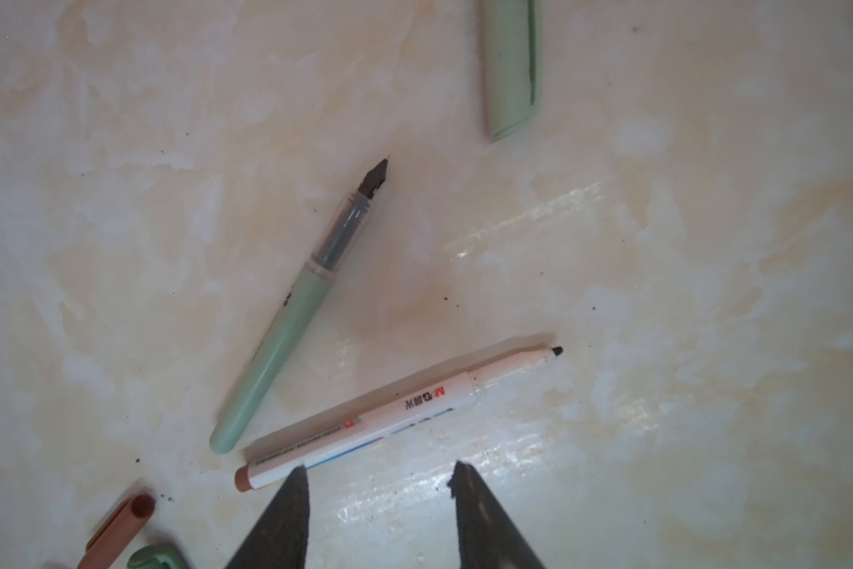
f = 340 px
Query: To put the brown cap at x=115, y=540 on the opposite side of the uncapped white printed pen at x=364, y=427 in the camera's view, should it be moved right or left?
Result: Right.
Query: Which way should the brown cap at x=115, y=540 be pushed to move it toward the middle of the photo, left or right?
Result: Right.
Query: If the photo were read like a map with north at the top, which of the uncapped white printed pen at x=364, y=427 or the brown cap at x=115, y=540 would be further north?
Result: The uncapped white printed pen.
